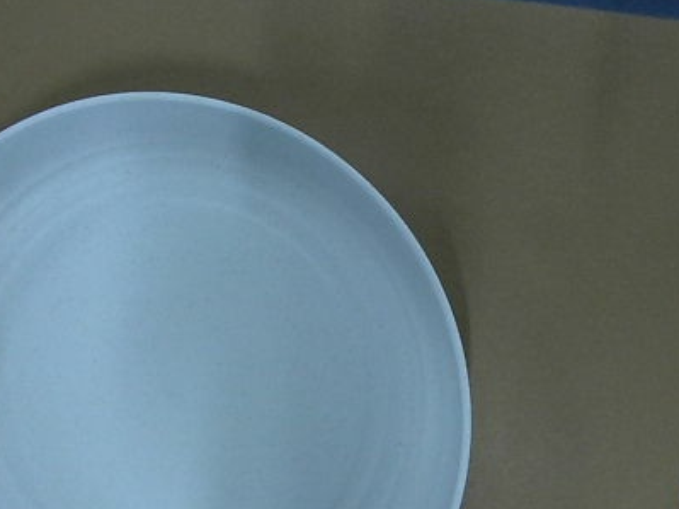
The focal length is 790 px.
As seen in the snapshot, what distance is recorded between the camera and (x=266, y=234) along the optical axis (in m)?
0.294

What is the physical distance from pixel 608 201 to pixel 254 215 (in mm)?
131

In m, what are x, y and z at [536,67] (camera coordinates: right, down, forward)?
(0.072, -0.069, 0.283)

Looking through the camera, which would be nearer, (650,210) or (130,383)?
(650,210)

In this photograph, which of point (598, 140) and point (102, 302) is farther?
point (102, 302)

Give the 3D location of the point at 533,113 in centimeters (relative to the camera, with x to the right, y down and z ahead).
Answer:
(7.1, -5.2, 28.5)

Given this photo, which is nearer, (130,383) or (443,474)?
(443,474)

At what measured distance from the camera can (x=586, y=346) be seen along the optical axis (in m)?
0.293

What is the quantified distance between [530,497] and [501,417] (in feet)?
0.106

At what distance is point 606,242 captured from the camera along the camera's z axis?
0.287 metres

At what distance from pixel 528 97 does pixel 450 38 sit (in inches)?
1.43

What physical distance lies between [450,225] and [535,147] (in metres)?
0.043

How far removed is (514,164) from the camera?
0.289 m

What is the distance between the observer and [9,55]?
31.1cm

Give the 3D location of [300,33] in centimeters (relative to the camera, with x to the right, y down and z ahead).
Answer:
(-1.5, -8.4, 29.4)

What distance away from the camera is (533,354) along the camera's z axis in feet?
0.973

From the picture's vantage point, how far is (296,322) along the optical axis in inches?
11.69

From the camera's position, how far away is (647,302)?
0.288 meters

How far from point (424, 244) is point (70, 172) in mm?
134

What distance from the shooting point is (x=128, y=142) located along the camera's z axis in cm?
28.7

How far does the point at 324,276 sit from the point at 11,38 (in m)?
0.156
